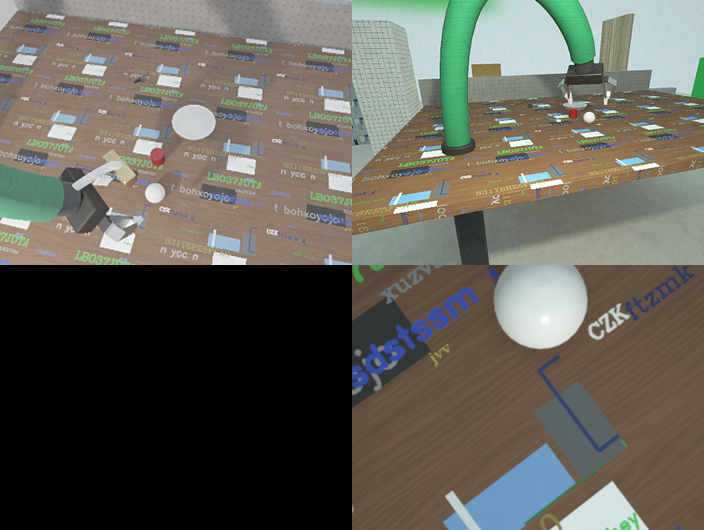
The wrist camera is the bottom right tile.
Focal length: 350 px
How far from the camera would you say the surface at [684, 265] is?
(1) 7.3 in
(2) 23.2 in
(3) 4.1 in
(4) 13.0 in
(1) 7.3 in

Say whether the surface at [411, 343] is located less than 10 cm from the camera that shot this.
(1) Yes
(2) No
(2) No

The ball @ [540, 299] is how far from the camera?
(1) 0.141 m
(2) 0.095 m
(1) 0.141 m

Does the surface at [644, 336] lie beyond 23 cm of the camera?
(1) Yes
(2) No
(2) No

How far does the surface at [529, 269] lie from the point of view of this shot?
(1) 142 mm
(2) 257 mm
(1) 142 mm

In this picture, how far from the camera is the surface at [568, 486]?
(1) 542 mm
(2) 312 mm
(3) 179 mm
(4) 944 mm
(3) 179 mm

